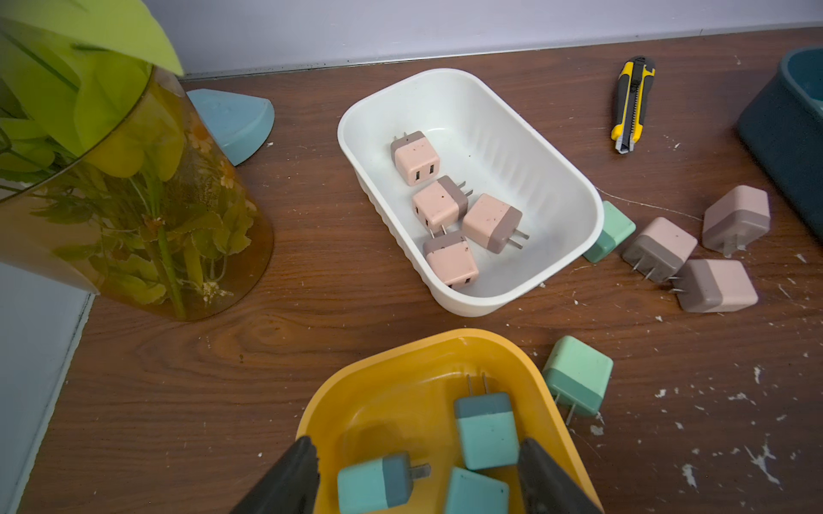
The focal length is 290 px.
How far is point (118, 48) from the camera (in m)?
0.13
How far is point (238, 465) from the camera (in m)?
0.23
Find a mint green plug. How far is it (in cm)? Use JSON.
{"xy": [618, 227], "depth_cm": 27.6}
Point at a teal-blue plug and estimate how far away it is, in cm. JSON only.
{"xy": [375, 484], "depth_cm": 18.0}
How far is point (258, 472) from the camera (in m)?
0.23
